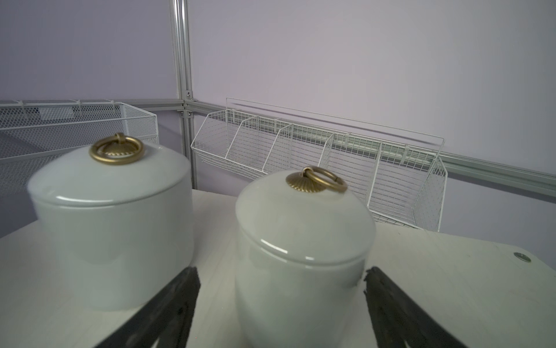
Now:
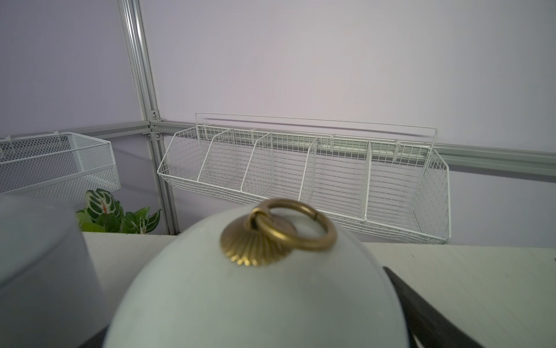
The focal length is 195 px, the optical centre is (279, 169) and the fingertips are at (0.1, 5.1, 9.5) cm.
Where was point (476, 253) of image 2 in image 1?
[449, 239]
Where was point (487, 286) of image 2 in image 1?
[450, 259]
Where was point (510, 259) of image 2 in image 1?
[474, 245]
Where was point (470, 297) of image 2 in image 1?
[434, 263]
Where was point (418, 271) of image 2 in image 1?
[400, 243]
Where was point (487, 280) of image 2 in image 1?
[451, 256]
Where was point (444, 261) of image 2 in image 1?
[422, 239]
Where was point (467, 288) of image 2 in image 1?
[434, 258]
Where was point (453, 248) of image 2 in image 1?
[432, 233]
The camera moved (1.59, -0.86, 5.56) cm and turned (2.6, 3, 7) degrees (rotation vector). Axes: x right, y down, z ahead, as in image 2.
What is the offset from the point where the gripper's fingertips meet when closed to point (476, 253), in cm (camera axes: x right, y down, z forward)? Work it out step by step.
Same point in image 1: (449, 239)
Lens distortion: small
Without the rotation = (449, 239) rotated by (-2.6, -3, -7) degrees = (442, 226)
Parallax in x = 442 - 476 = -34 px
Pixels from centre = 442 - 279 = 163 px
Depth = (focal length * move right - pixels from centre * move ahead) / parallax = (195 * 1.59 - 163 * 5.56) / (-34) = (310.05 - 906.28) / (-34) = -596.23 / (-34) = 17.5 cm
Right of the camera ~ 17.7 cm
Down from the camera ~ 7.1 cm
From the fingertips = (right, down, depth) - fingertips = (17.7, 7.1, 17.5) - (0.1, 5.1, 9.5) = (17.6, 2.0, 8.0) cm
Between the fingers? no
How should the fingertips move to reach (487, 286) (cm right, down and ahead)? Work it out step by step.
Same point in image 1: (450, 259)
Lens distortion: small
Without the rotation = (450, 259) rotated by (-2.6, -3, -7) degrees = (446, 245)
Parallax in x = 446 - 487 = -41 px
Pixels from centre = 446 - 279 = 167 px
Depth = (focal length * move right - pixels from centre * move ahead) / parallax = (195 * 1.59 - 167 * 5.56) / (-41) = (310.05 - 928.52) / (-41) = -618.47 / (-41) = 15.1 cm
Right of the camera ~ 16.2 cm
Down from the camera ~ 8.5 cm
From the fingertips = (right, down, depth) - fingertips = (16.2, 8.5, 15.1) - (0.1, 5.1, 9.5) = (16.1, 3.4, 5.6) cm
Between the fingers? no
